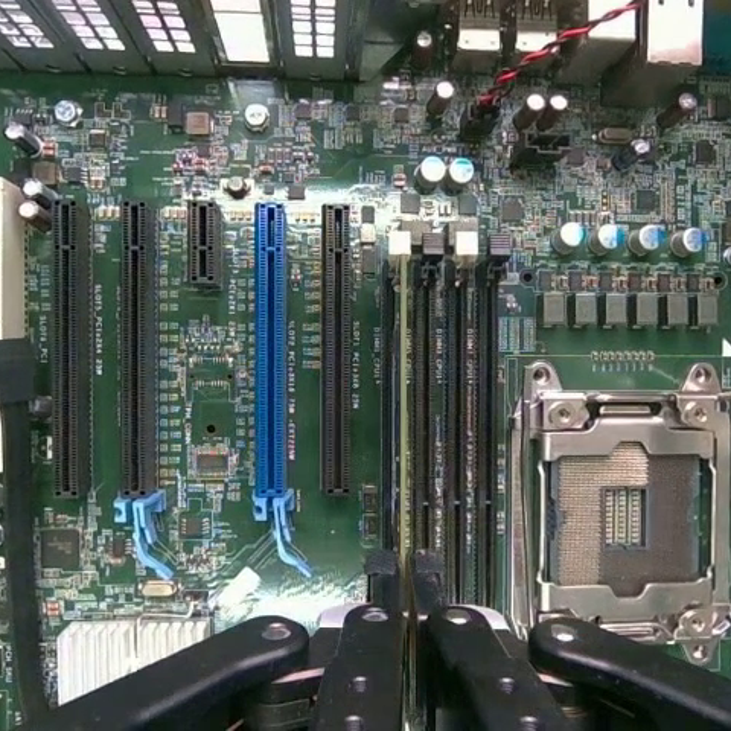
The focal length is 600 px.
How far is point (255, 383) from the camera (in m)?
0.188
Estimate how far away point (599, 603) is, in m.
0.194
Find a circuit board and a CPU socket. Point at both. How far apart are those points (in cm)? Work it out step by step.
Circuit board: at (335, 145), depth ≈ 19.2 cm
CPU socket: at (620, 472), depth ≈ 19.6 cm
Gap in the image plane ≈ 14.1 cm
Depth gap = 19.6 − 19.2 = 0.4 cm
Straight-line distance = √(gap in the image plane² + depth gap²) = √(14.1² + 0.4²) = 14.1 cm
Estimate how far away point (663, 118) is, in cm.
19.7
